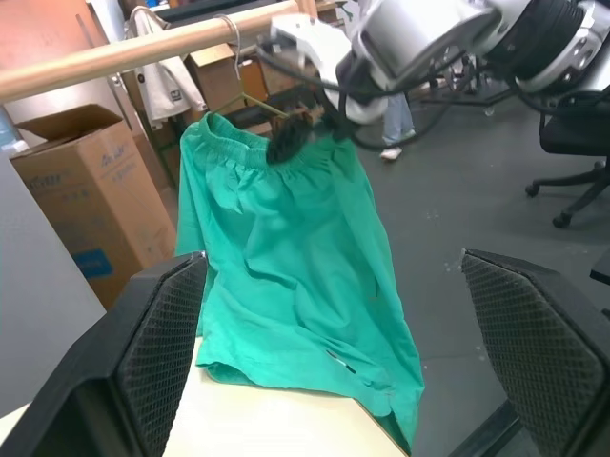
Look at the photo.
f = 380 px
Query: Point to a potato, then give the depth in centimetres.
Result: I can't spot any potato.
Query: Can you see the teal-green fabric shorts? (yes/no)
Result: yes
